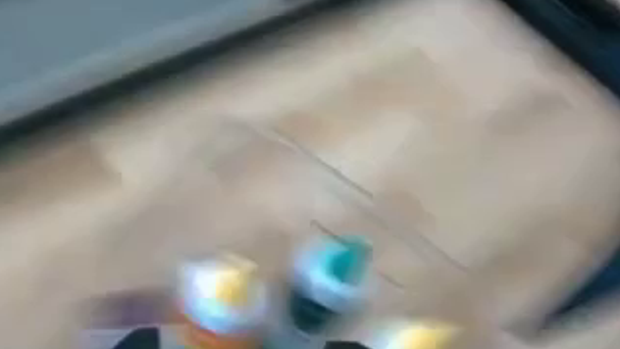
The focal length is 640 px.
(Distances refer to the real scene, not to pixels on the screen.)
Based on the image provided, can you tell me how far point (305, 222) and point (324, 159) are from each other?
0.188ft

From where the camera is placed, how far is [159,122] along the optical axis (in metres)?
0.44

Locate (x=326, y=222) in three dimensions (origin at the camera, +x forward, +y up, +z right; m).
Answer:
(0.427, -0.032, 0.009)

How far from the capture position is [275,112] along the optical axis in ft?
1.55

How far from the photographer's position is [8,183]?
14.69 inches

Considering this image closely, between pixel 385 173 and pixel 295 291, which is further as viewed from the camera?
pixel 385 173

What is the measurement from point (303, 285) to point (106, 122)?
0.21 metres

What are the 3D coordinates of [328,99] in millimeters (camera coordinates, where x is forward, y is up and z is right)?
(497, 55, 11)

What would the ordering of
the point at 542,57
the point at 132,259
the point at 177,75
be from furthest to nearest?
the point at 542,57
the point at 177,75
the point at 132,259

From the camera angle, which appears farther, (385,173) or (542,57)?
(542,57)

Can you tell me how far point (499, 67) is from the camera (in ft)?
1.88

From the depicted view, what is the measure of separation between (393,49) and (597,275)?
34.6cm

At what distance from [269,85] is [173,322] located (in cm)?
20.8

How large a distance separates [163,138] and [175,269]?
0.10 metres

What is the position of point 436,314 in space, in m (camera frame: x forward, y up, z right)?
(0.410, -0.088, 0.077)

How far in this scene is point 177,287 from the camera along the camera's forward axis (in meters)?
0.37

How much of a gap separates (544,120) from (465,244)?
15.4 cm

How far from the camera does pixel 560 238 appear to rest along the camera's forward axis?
478mm

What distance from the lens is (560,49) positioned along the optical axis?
0.61 m

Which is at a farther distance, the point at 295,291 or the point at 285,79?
the point at 285,79

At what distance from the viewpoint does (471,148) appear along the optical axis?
50.7cm

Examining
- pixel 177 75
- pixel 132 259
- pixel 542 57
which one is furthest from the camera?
pixel 542 57

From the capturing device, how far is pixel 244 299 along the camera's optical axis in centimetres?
26.2
